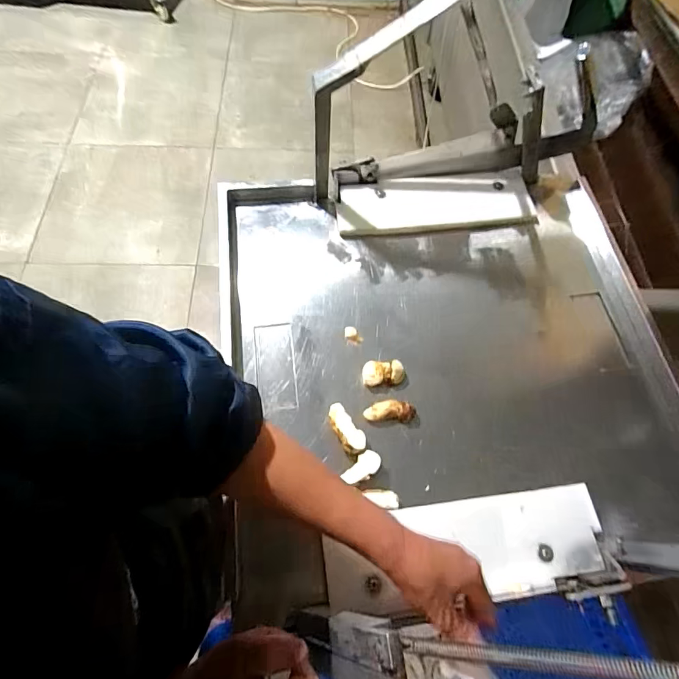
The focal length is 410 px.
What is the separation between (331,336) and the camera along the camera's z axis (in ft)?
1.873

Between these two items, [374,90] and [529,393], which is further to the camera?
[374,90]

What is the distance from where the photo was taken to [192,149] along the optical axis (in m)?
1.670

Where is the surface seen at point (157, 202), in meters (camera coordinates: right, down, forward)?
(-0.711, -0.534, 1.593)

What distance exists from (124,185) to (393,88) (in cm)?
130.4

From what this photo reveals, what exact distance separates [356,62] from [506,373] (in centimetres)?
43.9

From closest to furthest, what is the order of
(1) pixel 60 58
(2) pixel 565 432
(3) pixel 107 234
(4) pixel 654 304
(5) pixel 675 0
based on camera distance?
1. (2) pixel 565 432
2. (4) pixel 654 304
3. (5) pixel 675 0
4. (3) pixel 107 234
5. (1) pixel 60 58

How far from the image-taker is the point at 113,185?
1632 mm

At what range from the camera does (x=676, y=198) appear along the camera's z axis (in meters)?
1.305

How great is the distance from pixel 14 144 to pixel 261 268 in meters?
1.661

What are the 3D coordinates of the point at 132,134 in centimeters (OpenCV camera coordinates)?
(-87.6, -86.9, 172.7)

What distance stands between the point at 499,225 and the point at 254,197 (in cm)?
39.4

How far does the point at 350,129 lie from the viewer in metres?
1.941

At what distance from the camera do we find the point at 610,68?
1.353m

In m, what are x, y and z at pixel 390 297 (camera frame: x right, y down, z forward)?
(0.075, -0.062, 0.599)

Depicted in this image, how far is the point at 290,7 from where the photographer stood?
2.179 m

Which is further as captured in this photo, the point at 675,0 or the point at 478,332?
the point at 675,0

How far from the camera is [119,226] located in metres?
1.537

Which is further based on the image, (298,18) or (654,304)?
(298,18)

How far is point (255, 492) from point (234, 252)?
0.414 metres

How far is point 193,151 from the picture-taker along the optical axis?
1668 mm

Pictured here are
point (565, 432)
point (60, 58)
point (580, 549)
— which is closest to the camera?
point (580, 549)

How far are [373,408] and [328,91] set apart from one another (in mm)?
391
